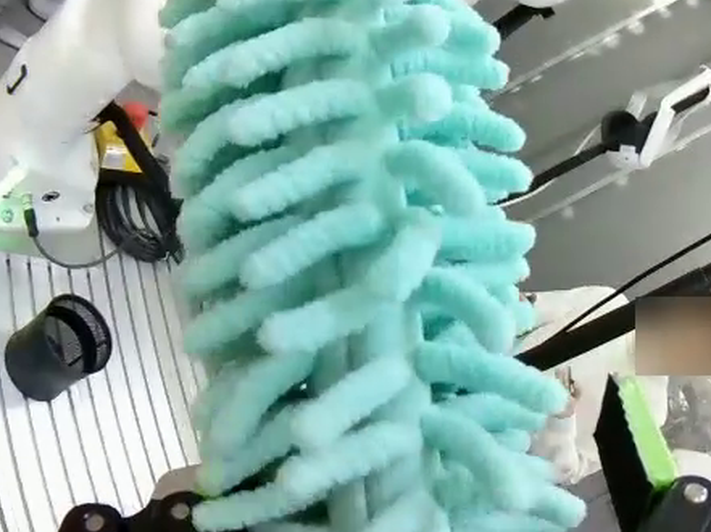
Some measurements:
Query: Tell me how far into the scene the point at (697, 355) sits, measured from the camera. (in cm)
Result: roughly 114.5 centimetres
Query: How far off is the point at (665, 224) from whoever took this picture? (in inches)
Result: roughly 83.1 inches
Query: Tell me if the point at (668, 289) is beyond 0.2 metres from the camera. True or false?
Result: true
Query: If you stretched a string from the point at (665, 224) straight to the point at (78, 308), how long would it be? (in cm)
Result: roughly 219.2 centimetres
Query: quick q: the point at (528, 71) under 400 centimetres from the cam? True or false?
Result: true
